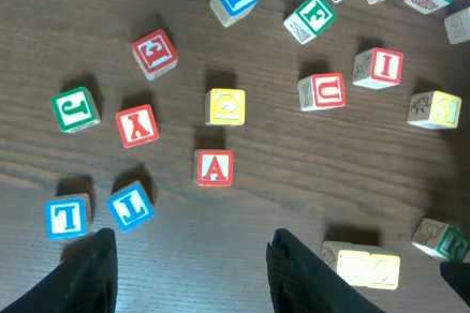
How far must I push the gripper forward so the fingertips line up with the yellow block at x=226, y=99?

About 20.9 cm.

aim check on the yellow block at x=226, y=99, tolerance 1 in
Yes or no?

no

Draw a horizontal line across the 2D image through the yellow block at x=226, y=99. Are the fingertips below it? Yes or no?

Yes.

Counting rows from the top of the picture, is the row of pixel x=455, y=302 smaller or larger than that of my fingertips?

Larger.

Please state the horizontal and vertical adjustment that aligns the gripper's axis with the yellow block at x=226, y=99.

Right 3.2 cm, down 4.0 cm.

